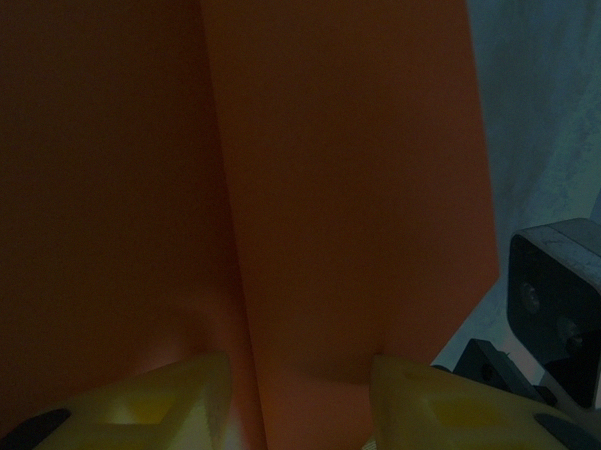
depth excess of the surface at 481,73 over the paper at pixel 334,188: 84 mm
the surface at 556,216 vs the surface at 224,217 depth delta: 268 mm
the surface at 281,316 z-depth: 85 mm
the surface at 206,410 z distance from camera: 71 mm
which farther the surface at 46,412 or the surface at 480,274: the surface at 480,274
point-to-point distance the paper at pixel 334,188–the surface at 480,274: 46 mm
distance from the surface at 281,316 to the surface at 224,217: 26 mm
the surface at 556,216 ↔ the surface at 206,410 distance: 384 mm
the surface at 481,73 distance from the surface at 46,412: 181 mm
